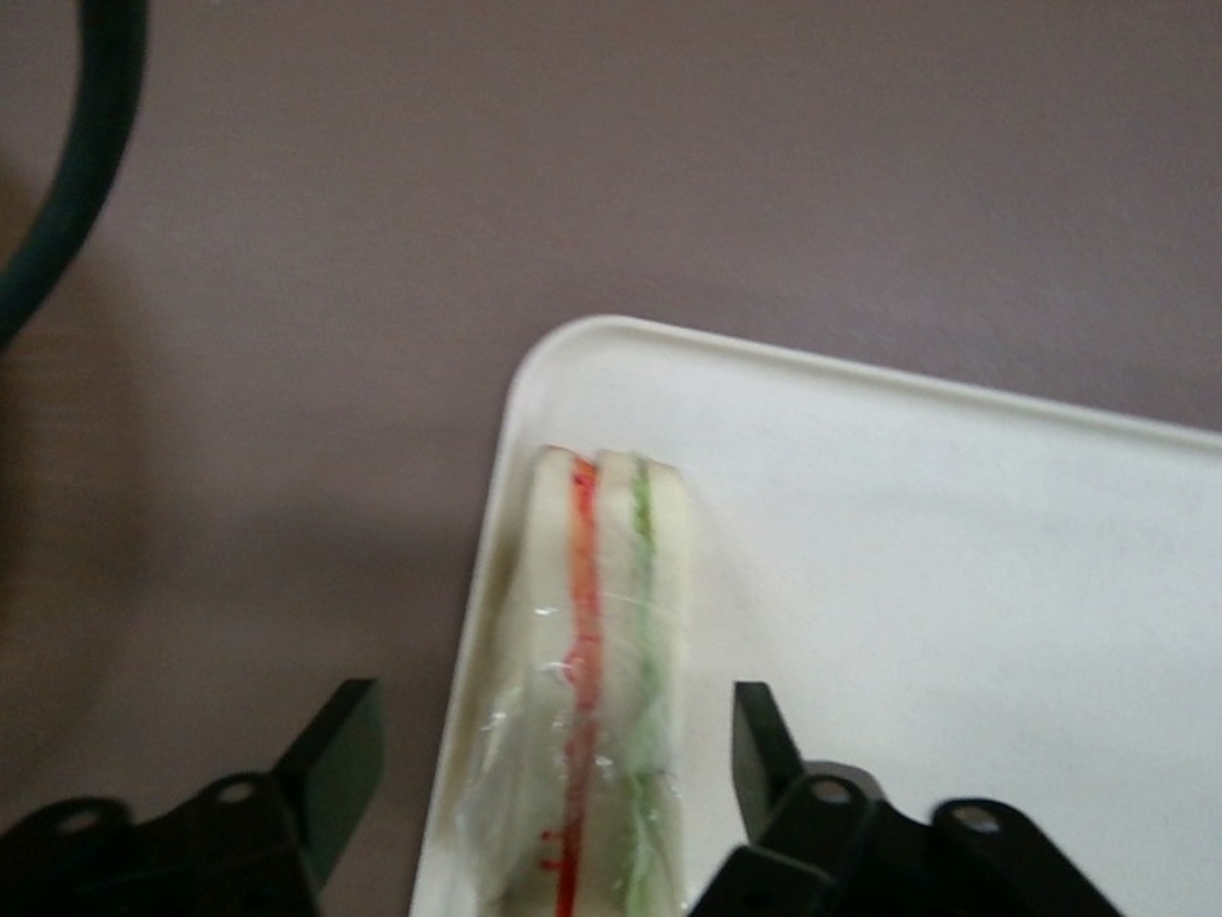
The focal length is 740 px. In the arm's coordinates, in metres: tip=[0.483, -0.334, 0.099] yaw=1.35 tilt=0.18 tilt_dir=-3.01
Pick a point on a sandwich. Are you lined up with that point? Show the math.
Sandwich: pixel (592, 671)
Going straight down, the gripper lands at: (576, 668)
Error right in the image ≈ 0.004 m
Error up in the image ≈ -0.001 m
Image right, in the arm's axes = (cos(yaw), sin(yaw)) = (cos(1.35), sin(1.35)) = (0.219, 0.976)
Image up, in the arm's axes = (-sin(yaw), cos(yaw)) = (-0.976, 0.219)
Move = error right * image right + error up * image up = 0.004 * (0.219, 0.976) + (-0.001) * (-0.976, 0.219) = (0.002, 0.004) m
Goal = tip + move = (0.483, -0.334) + (0.002, 0.004) = (0.485, -0.330) m
Distance to move = sqrt(0.002^2 + 0.004^2) = 0.004 m
Lined up (within 0.02 m)? 0.004 < 0.02, so yes
